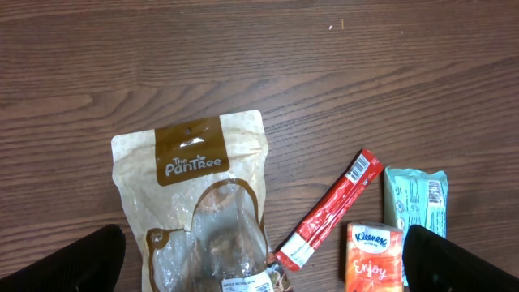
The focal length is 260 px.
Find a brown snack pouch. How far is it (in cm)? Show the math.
Pixel: (188, 173)
Edges: (123, 207), (264, 200)
Size in the image = √((264 - 123)² + (207 - 200)²) = 141 px
Physical size ≈ 14.1 cm
Depth = focal length · physical size / size in the image = 260 · 14.1 / 141 = 26.0 cm
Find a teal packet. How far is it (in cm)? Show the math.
Pixel: (415, 197)
Edges: (384, 203), (446, 204)
Size in the image = √((446 - 384)² + (204 - 203)²) = 62 px
Physical size ≈ 7.2 cm
Depth = focal length · physical size / size in the image = 260 · 7.2 / 62 = 30.2 cm
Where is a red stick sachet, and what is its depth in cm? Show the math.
Pixel: (314, 228)
Edges: (284, 264), (374, 156)
Size in the image = √((374 - 284)² + (264 - 156)²) = 141 px
Physical size ≈ 15.7 cm
Depth = focal length · physical size / size in the image = 260 · 15.7 / 141 = 29.0 cm
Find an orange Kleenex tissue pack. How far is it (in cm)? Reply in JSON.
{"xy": [374, 254], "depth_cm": 26.7}
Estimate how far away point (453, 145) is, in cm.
33.1
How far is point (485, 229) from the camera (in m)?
0.329
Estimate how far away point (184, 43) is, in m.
0.290
